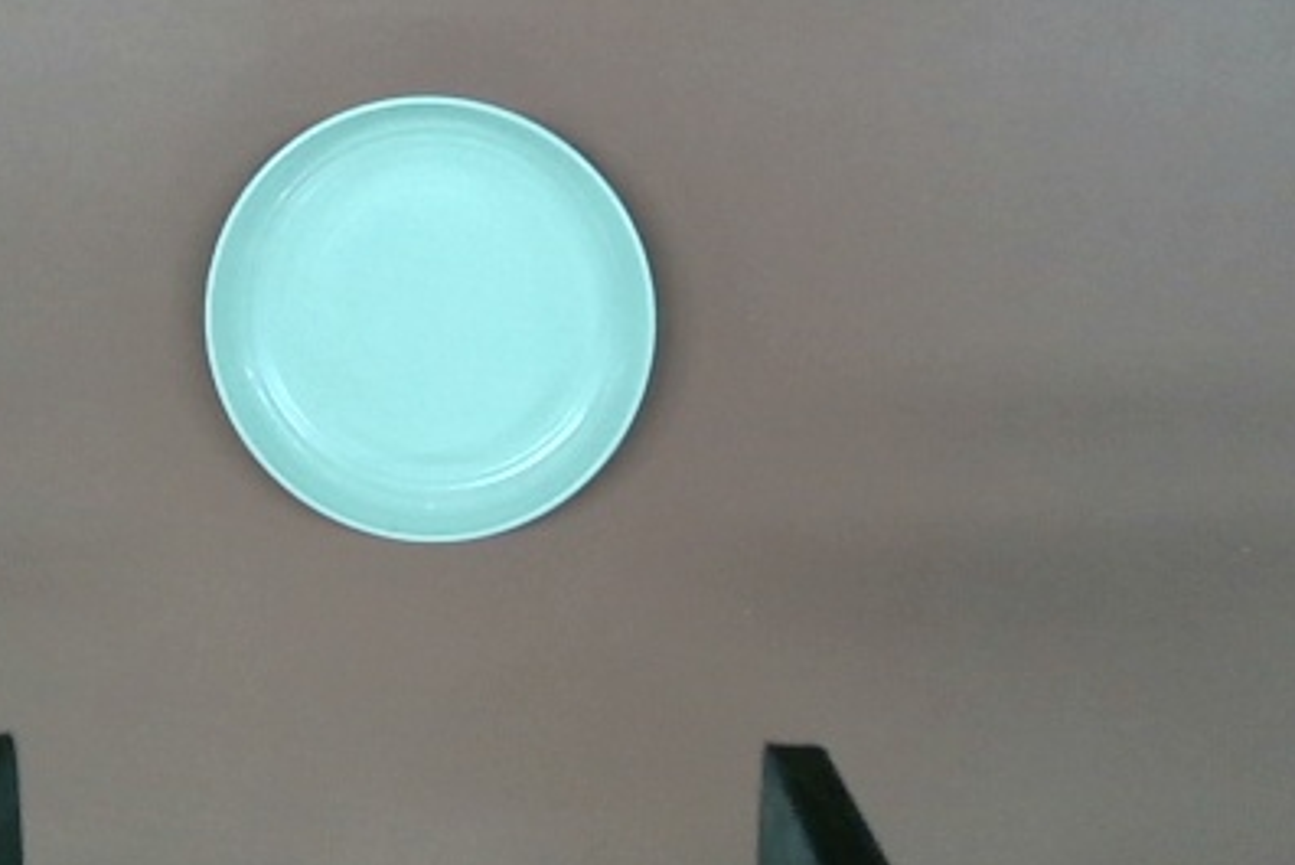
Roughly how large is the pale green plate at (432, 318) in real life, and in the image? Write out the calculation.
Real size ≈ 19.9 cm
Opposite edges: (203, 319), (657, 319)
Apparent size = 657 − 203 = 454 px
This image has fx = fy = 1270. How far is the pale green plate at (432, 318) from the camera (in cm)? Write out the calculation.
Depth = focal length × real size / apparent size = 1270 × 19.9 / 454 = 55.7 cm
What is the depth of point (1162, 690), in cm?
58.8
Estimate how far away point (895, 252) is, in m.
0.562
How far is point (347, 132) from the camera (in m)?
0.548
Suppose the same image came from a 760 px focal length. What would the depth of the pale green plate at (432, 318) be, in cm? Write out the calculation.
Depth = focal length × real size / apparent size = 760 × 19.9 / 454 = 33.3 cm
